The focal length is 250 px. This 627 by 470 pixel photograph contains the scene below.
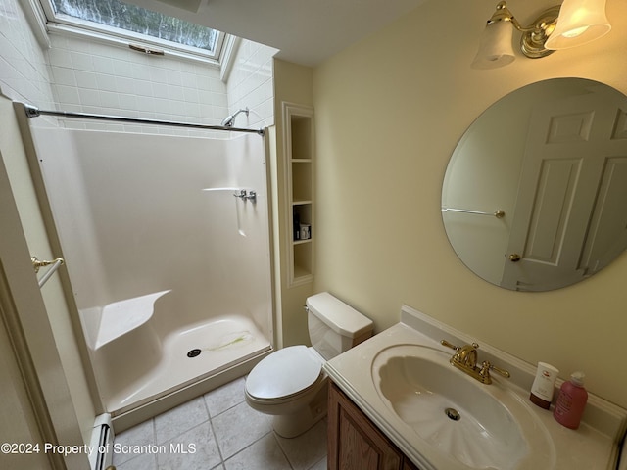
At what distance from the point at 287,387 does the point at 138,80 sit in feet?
8.28

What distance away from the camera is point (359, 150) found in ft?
4.42

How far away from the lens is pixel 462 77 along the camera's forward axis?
2.98 feet

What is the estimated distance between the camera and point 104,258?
1.96 metres

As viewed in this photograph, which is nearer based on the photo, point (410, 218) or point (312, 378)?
point (410, 218)

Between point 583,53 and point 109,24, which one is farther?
point 109,24

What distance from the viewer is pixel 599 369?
2.39 ft

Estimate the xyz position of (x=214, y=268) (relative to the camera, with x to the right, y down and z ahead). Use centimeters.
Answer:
(-98, 33, 246)

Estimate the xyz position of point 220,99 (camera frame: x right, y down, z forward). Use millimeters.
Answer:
(-883, -1294, 2371)

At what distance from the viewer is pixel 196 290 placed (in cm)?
238

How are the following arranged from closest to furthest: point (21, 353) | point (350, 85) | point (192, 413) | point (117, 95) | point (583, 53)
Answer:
point (21, 353), point (583, 53), point (350, 85), point (192, 413), point (117, 95)

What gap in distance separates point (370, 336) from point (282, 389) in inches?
21.7

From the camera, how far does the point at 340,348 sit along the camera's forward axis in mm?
1361

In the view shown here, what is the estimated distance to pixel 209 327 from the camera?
7.78 feet

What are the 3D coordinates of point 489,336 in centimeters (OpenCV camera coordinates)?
(68, 39, 96)

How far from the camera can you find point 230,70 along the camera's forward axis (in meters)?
2.17

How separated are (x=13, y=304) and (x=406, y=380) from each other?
3.99 feet

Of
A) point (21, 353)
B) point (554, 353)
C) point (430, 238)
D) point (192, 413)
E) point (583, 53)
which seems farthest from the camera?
point (192, 413)

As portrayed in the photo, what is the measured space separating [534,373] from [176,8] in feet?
6.16

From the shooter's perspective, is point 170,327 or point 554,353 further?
point 170,327

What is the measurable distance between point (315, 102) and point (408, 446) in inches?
67.4

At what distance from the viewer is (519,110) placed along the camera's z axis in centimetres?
79

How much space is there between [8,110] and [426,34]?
1670 mm
